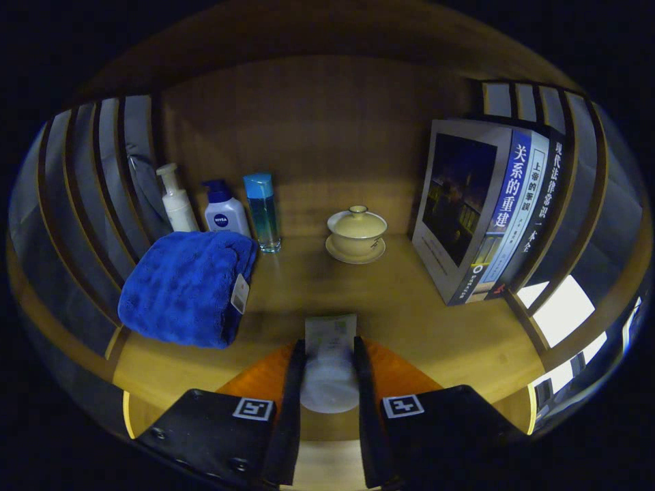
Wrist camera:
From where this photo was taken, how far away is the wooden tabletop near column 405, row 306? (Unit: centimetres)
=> 24.8
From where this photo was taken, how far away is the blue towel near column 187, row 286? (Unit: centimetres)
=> 20.9
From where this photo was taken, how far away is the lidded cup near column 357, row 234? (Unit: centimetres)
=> 30.1
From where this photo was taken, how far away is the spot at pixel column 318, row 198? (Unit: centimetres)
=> 35.9
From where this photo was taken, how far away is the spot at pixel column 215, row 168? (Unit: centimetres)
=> 31.8
